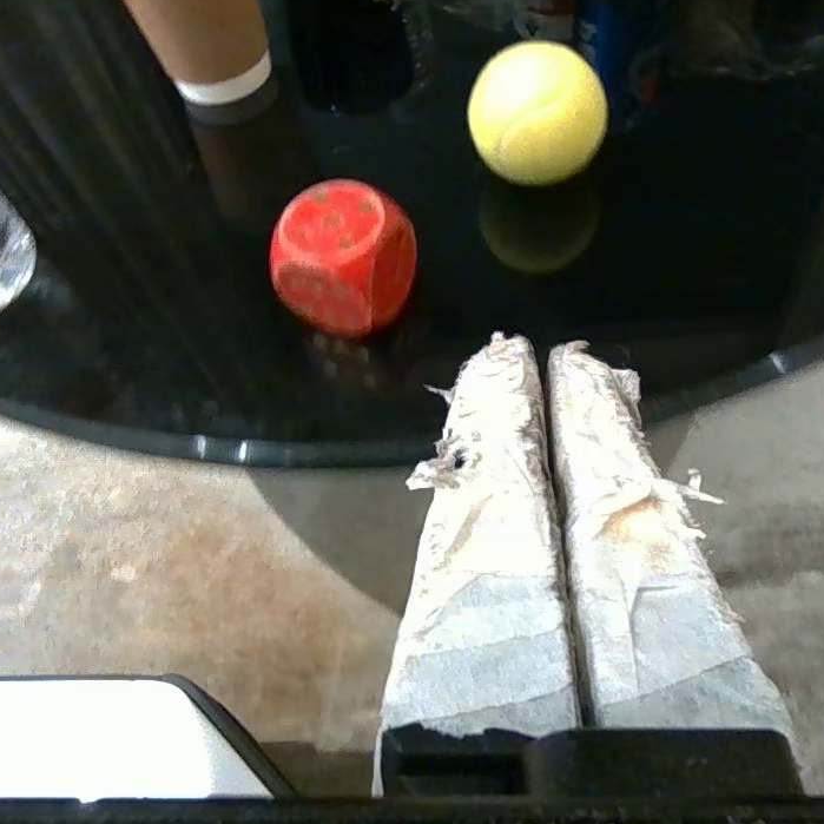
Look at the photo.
If you edit the photo so the red die @ (343, 257) and the tennis ball @ (538, 113) trade places, would the red die @ (343, 257) then be on the left or right of the tennis ball @ (538, 113)?
=> Right
In this frame rotated by 180 degrees, is the red die @ (343, 257) to the right or left of the tennis ball @ (538, 113)?
=> Right
